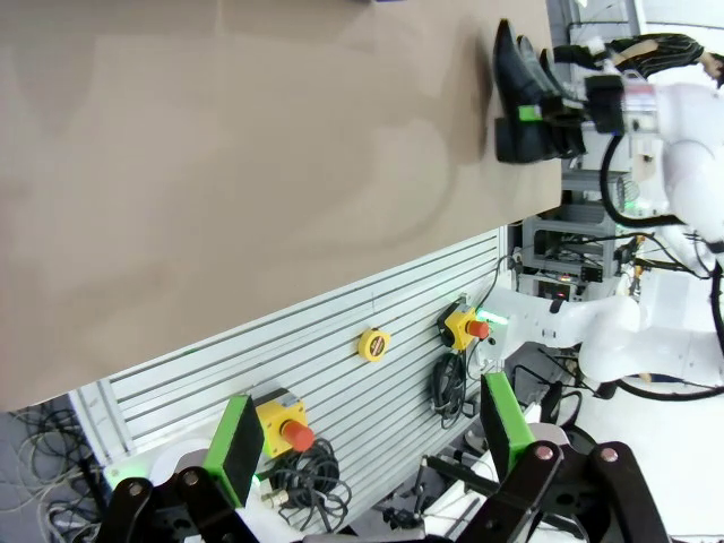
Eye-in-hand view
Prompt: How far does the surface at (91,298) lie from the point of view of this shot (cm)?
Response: The range from the camera to the surface at (91,298) is 30.4 cm.

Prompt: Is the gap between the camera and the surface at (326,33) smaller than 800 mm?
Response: Yes

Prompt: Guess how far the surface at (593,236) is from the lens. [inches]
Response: In camera coordinates, the surface at (593,236) has a depth of 93.8 in.

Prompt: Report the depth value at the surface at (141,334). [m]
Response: The surface at (141,334) lies at roughly 0.342 m from the camera.

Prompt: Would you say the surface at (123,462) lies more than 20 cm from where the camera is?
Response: Yes

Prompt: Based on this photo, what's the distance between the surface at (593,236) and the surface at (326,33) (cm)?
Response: The 3D distance between the surface at (593,236) and the surface at (326,33) comes to 249.5 cm.

